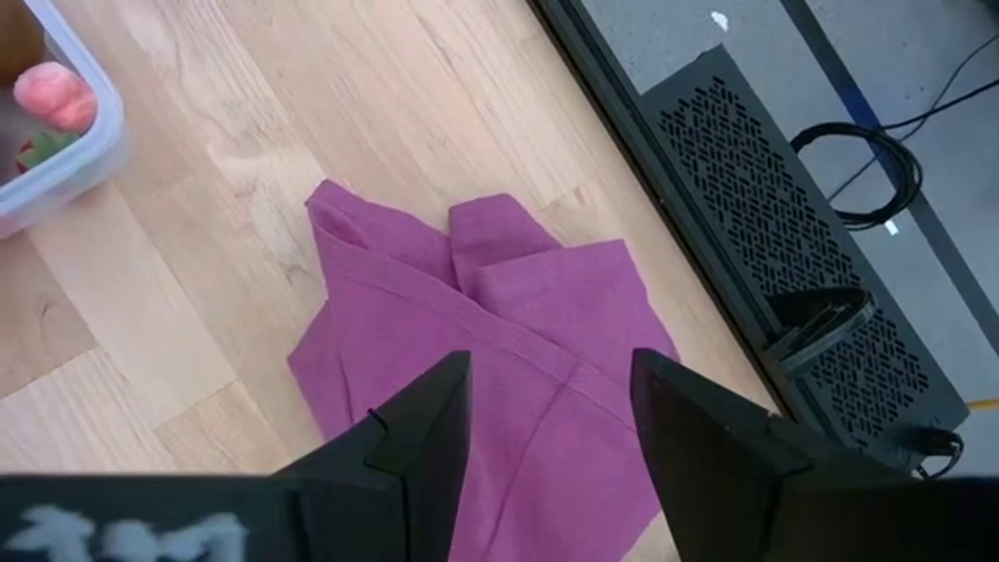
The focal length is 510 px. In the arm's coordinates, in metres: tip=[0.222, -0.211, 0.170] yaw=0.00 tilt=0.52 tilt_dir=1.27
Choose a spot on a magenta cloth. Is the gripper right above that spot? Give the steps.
Magenta cloth: at (487, 291)
Going straight down, the gripper lands at: (468, 360)
Offset right in the picture ≈ 0.006 m
Offset up in the picture ≈ 0.035 m
Picture right, in the arm's axes = (cos(yaw), sin(yaw)) = (cos(0.00), sin(0.00)) = (1.000, 0.000)
Picture up, in the arm's axes = (-sin(yaw), cos(yaw)) = (0.000, 1.000)
Move = offset right × picture right + offset up × picture up = 0.006 × (1.000, 0.000) + 0.035 × (0.000, 1.000) = (0.006, 0.035) m
Goal = tip + move = (0.222, -0.211) + (0.006, 0.035) = (0.228, -0.176) m
Distance to move = √(0.006² + 0.035²) = 0.036 m
Lined up (within 0.02 m)? 0.036 ≥ 0.02, so no
